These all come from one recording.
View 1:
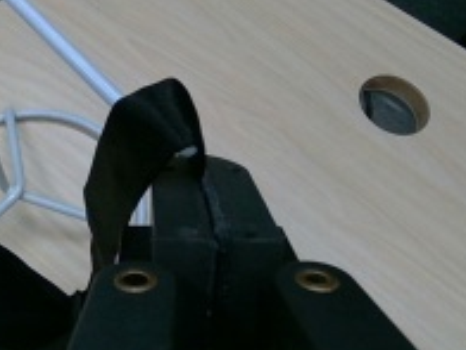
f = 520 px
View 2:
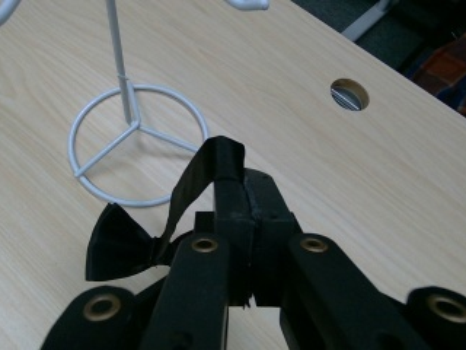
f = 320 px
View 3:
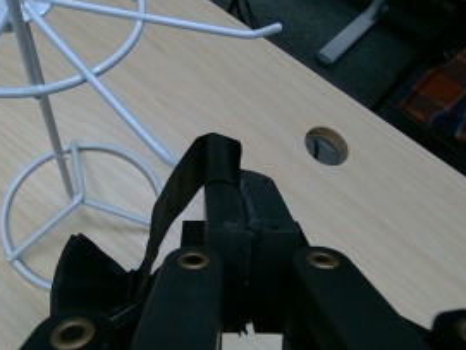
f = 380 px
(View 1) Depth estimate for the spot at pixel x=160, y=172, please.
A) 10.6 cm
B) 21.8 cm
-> A) 10.6 cm
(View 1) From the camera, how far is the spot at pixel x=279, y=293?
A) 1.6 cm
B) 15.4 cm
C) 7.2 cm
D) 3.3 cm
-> C) 7.2 cm
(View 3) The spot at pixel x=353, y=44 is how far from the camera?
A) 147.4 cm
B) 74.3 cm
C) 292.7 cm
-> A) 147.4 cm
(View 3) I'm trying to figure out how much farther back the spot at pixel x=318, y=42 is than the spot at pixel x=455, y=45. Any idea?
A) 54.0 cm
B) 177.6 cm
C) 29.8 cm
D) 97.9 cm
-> A) 54.0 cm
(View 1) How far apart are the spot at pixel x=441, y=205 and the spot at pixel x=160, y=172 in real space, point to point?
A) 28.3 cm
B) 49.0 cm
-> A) 28.3 cm
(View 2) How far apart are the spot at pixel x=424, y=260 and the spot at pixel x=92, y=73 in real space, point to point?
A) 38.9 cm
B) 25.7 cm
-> A) 38.9 cm
